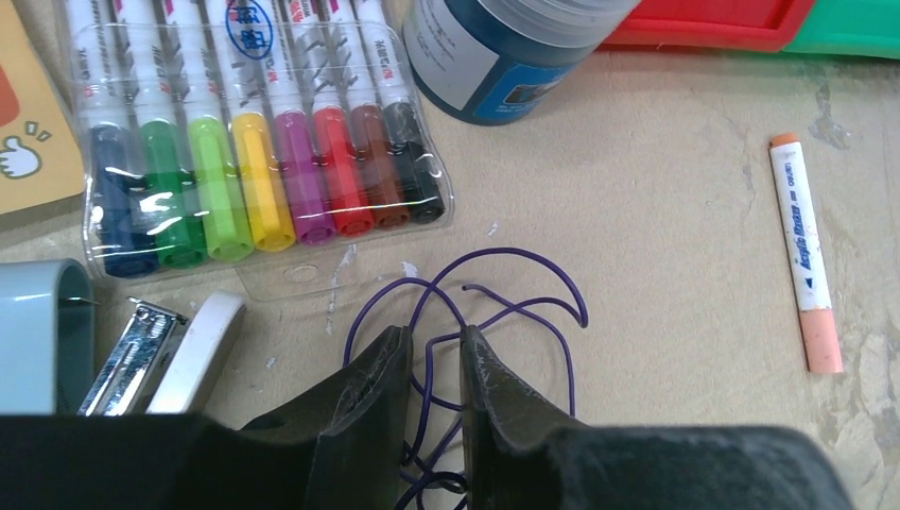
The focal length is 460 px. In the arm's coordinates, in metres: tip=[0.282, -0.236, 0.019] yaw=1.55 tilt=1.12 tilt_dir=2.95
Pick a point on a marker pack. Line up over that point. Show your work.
Marker pack: pixel (260, 154)
Spot straight below the gripper: (424, 339)
Gap right in the image ≈ -0.056 m
Gap up in the image ≈ 0.051 m
Image right, in the arm's axes = (cos(yaw), sin(yaw)) = (cos(1.55), sin(1.55)) = (0.021, 1.000)
Image up, in the arm's axes = (-sin(yaw), cos(yaw)) = (-1.000, 0.021)
Move = gap right * image right + gap up * image up = -0.056 * (0.021, 1.000) + 0.051 * (-1.000, 0.021) = (-0.052, -0.055) m
New position = tip + move = (0.282, -0.236) + (-0.052, -0.055) = (0.230, -0.291) m
Length of the move = sqrt((-0.052)^2 + (-0.055)^2) = 0.076 m
Lined up before moving (within 0.02 m)? 0.076 >= 0.02, so no
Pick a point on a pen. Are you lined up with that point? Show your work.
Pen: pixel (226, 227)
Spot straight below the gripper: (424, 339)
Gap right in the image ≈ -0.063 m
Gap up in the image ≈ 0.028 m
Image right, in the arm's axes = (cos(yaw), sin(yaw)) = (cos(1.55), sin(1.55)) = (0.021, 1.000)
Image up, in the arm's axes = (-sin(yaw), cos(yaw)) = (-1.000, 0.021)
Move = gap right * image right + gap up * image up = -0.063 * (0.021, 1.000) + 0.028 * (-1.000, 0.021) = (-0.029, -0.062) m
New position = tip + move = (0.282, -0.236) + (-0.029, -0.062) = (0.253, -0.298) m
Length of the move = sqrt((-0.029)^2 + (-0.062)^2) = 0.068 m
Lined up (within 0.02 m)? 0.068 >= 0.02, so no
